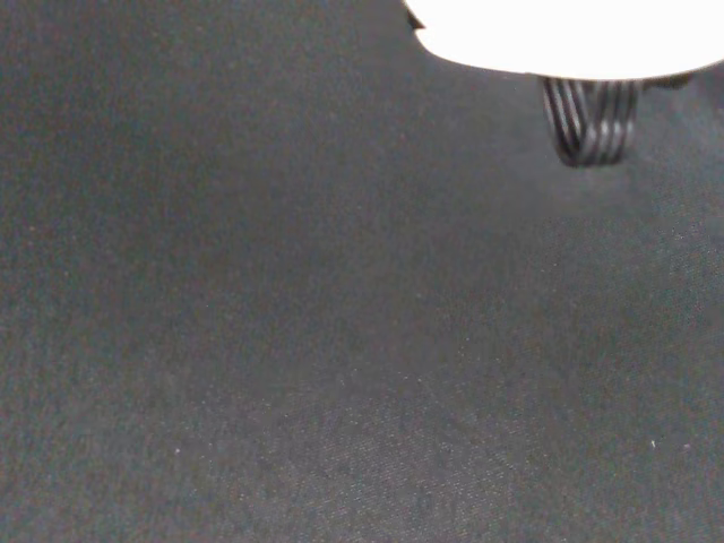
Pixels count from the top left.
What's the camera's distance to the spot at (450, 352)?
About 19.3 cm
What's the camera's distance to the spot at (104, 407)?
About 18.7 cm
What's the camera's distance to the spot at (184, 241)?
About 19.2 cm
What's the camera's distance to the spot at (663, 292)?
About 19.8 cm
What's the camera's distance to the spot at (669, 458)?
About 19.4 cm
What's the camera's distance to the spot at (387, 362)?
About 19.2 cm
